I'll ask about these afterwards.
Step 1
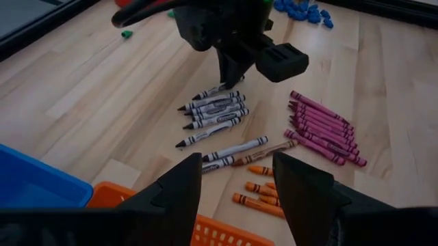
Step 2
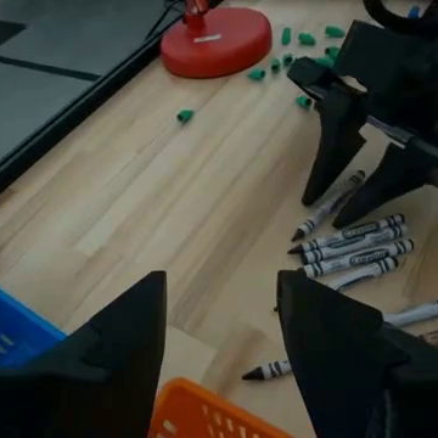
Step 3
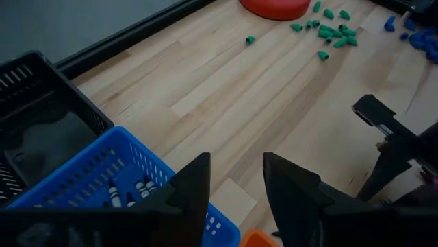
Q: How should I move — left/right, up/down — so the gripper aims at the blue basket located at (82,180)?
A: 142 millimeters to the left and 65 millimeters down.
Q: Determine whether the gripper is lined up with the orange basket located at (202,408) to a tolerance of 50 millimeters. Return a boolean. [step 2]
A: False
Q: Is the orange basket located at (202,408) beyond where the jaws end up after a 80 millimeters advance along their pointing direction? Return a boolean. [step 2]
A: False
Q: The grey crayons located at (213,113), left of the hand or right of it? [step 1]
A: Left.
